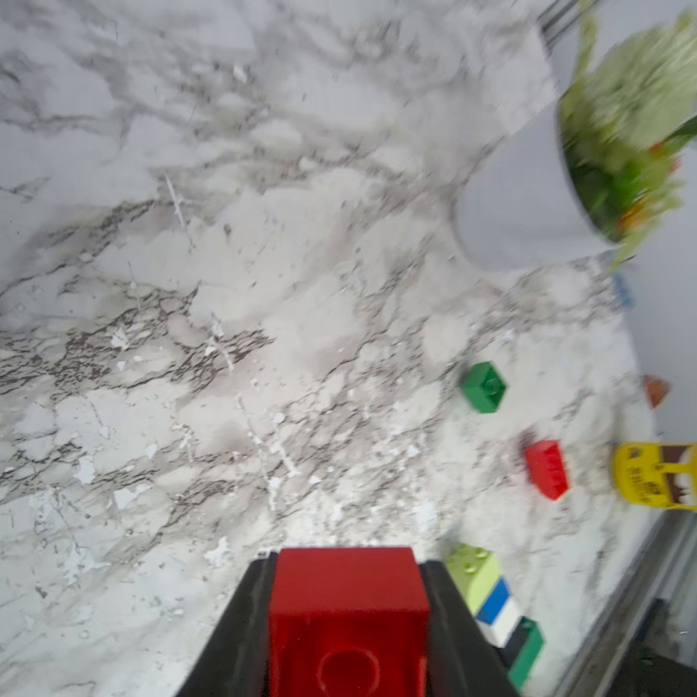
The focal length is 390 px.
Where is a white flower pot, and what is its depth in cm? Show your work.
Position in the image: (521, 221)
Edge pixels: (454, 228), (571, 180)
Span in pixels = sqrt((571 - 454)^2 + (228 - 180)^2) = 126 px
Physical span ≈ 11.5 cm
Depth = focal length * physical span / span in pixels = 390 * 11.5 / 126 = 35.6 cm
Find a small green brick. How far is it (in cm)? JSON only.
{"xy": [471, 564], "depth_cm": 30.4}
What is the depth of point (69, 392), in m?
0.202
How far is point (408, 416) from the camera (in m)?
0.326
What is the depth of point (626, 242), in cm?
32.0
